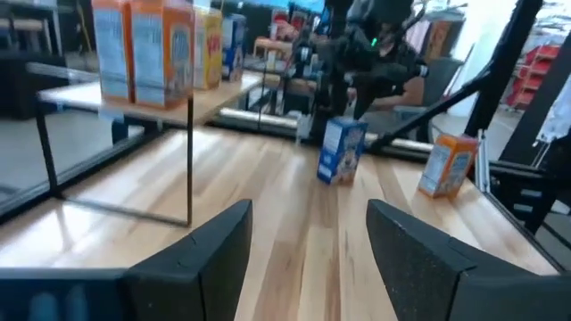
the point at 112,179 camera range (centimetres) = 46.9
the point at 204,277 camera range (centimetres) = 6.0
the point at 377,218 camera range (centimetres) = 9.4
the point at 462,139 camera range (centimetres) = 52.1
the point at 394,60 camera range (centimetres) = 49.0
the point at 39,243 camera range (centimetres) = 32.8
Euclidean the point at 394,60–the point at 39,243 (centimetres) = 56.2
